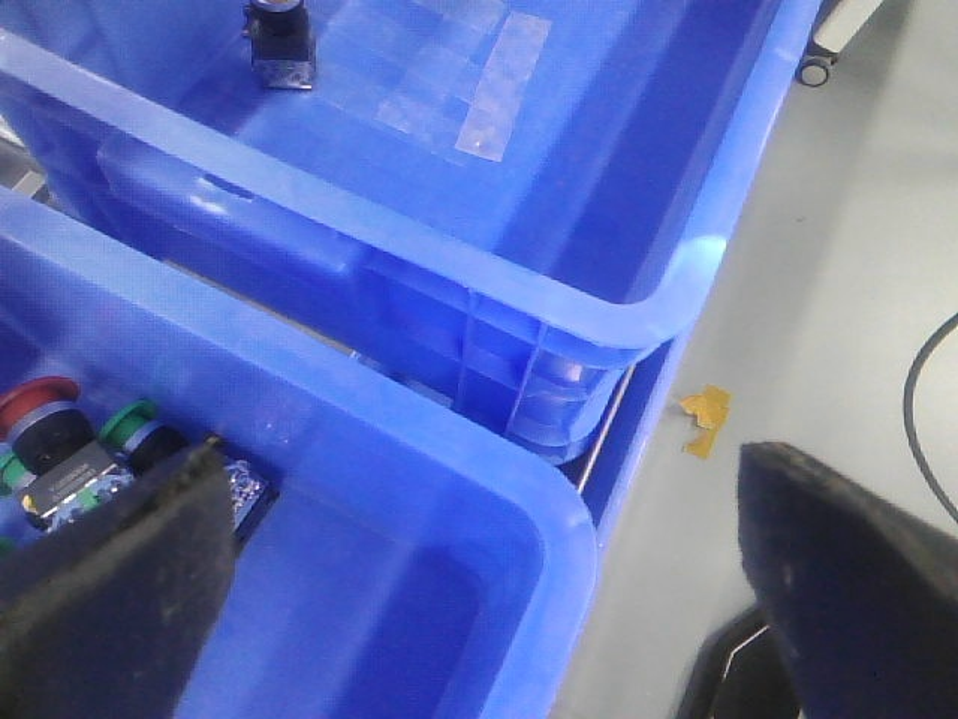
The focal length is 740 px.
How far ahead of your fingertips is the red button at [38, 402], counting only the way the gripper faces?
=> 0.177 metres
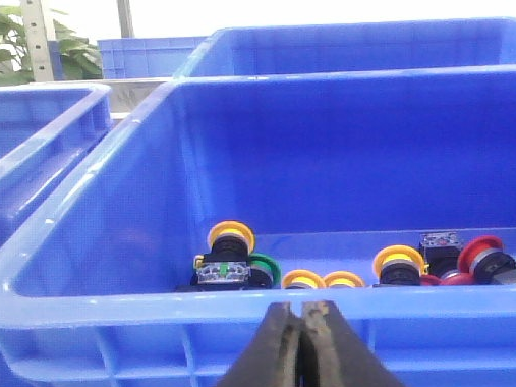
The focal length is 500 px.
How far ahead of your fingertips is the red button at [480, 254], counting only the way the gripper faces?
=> 0.248 metres
